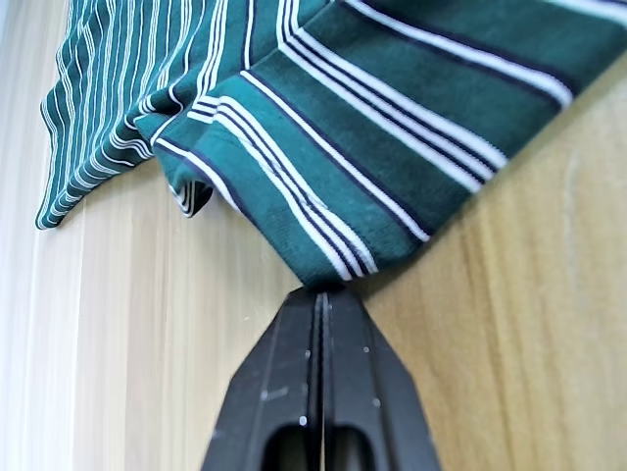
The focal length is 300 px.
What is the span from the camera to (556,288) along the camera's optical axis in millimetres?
67

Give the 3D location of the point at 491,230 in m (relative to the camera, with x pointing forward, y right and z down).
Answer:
(0.075, 0.043, -0.006)

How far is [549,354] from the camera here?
6.7 centimetres

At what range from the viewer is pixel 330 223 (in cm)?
8.4

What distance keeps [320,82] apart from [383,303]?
6.9 centimetres

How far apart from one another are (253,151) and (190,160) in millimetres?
24

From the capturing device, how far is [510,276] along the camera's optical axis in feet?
0.237

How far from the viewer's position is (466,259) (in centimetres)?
7.7

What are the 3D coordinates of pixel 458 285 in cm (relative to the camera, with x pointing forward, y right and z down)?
(7.8, 3.7, 0.8)

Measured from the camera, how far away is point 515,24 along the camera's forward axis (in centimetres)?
6.7

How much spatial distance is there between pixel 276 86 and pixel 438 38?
5.1 centimetres

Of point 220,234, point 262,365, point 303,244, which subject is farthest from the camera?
point 220,234

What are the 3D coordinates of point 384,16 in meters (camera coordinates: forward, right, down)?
(0.078, 0.017, -0.062)

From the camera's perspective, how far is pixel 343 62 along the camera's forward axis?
0.086 meters

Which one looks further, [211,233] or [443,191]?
[211,233]

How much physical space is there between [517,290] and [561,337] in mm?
13

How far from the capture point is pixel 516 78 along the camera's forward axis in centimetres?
6.8

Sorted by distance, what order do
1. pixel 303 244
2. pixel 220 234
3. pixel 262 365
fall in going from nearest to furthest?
1. pixel 262 365
2. pixel 303 244
3. pixel 220 234

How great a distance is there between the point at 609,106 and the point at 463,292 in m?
0.051

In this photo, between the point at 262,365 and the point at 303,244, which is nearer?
the point at 262,365

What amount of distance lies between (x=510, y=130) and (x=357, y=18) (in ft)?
0.166

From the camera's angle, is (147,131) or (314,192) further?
(147,131)

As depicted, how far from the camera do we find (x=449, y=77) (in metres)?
0.073
